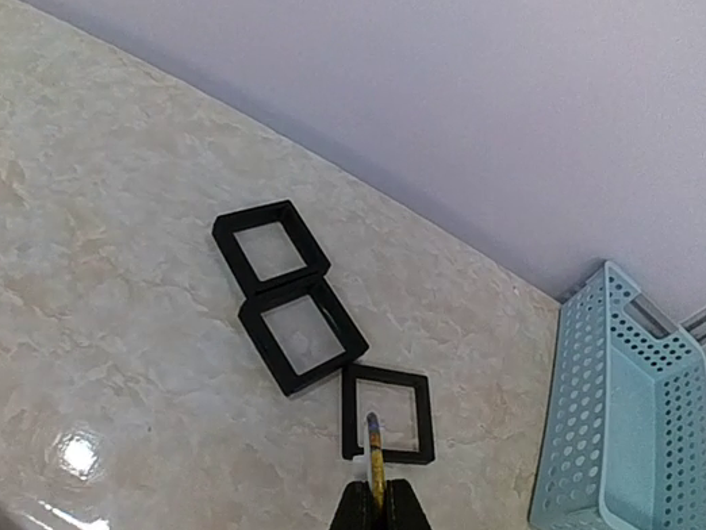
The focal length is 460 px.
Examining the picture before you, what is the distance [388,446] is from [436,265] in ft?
0.64

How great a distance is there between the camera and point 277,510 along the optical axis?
0.834ft

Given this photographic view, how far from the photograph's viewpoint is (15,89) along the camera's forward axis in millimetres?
328

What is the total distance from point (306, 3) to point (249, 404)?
0.33 meters

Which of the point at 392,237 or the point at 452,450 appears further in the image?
the point at 392,237

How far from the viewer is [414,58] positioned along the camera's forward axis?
0.38m

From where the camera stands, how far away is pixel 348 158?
1.539 feet

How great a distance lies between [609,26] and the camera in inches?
11.91

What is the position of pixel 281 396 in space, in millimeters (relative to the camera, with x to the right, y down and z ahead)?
(-48, 89, 300)

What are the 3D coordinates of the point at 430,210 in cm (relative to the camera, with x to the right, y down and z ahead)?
(8.3, -5.9, 48.7)

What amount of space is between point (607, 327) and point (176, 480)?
1.220ft

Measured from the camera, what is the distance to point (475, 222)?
48.0cm

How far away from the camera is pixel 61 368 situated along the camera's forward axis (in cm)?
24.0

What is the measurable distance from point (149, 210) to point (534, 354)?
382 millimetres

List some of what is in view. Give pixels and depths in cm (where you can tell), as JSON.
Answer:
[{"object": "frames", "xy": [294, 327], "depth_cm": 33.3}, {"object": "brooch", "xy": [372, 446]}]

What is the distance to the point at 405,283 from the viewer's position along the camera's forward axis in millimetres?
413

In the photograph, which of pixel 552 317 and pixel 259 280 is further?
pixel 552 317

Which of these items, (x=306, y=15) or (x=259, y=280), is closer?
(x=259, y=280)
